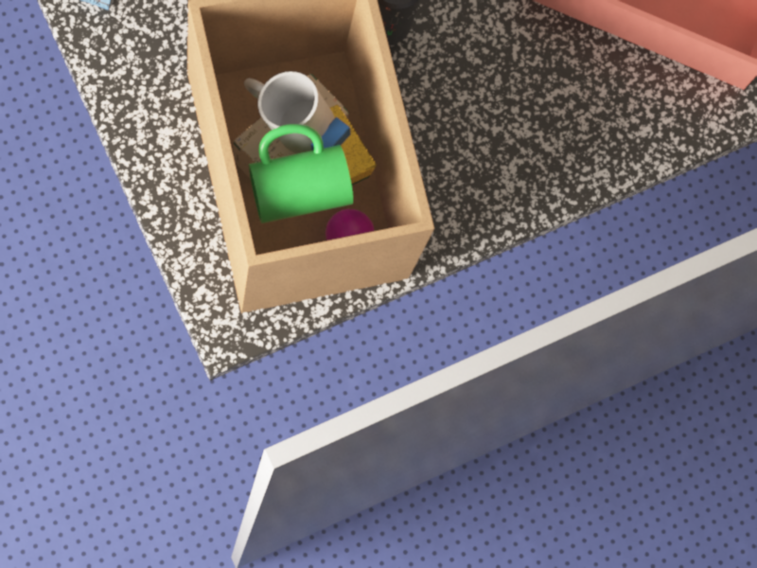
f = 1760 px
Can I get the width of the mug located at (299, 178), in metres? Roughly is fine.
0.1 m
